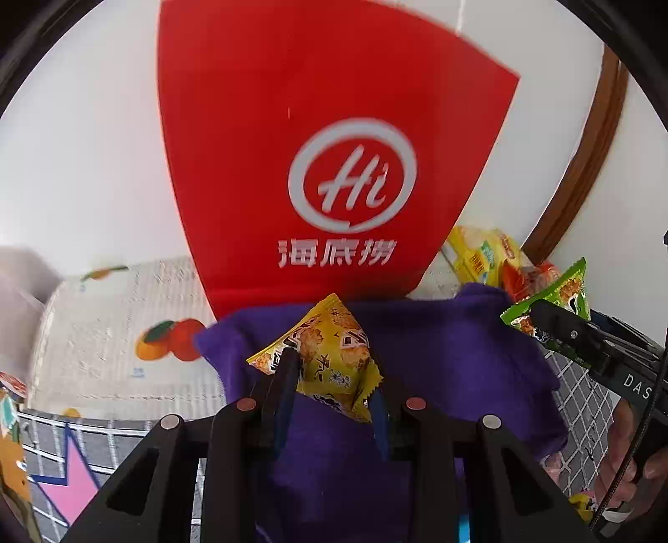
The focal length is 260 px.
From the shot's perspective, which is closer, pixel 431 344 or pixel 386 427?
pixel 386 427

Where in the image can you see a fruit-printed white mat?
(104, 334)

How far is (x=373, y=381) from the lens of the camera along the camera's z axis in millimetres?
97

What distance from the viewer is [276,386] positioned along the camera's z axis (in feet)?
0.276

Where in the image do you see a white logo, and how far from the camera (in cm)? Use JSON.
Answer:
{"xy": [358, 127], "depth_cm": 12.0}

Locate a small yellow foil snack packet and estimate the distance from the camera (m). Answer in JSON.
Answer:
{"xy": [329, 359], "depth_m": 0.113}

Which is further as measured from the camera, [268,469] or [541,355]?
[541,355]

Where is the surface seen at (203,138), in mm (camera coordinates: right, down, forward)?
(-65, -79, 104)

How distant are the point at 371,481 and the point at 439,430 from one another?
0.512 ft

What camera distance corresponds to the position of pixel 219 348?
0.632ft

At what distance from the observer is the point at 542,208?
0.431 meters

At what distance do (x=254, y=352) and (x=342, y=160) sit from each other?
162 mm

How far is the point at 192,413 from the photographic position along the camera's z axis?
18.0cm

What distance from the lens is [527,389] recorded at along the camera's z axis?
0.732 ft

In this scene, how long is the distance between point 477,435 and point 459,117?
0.171 meters

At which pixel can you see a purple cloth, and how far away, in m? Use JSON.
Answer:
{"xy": [458, 354], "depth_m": 0.255}

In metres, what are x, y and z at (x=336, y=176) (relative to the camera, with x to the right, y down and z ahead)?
(0.004, -0.069, 0.144)

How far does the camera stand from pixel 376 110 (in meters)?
0.113

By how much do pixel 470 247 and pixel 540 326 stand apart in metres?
0.226

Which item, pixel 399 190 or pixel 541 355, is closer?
pixel 399 190

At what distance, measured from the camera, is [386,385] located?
0.281 ft
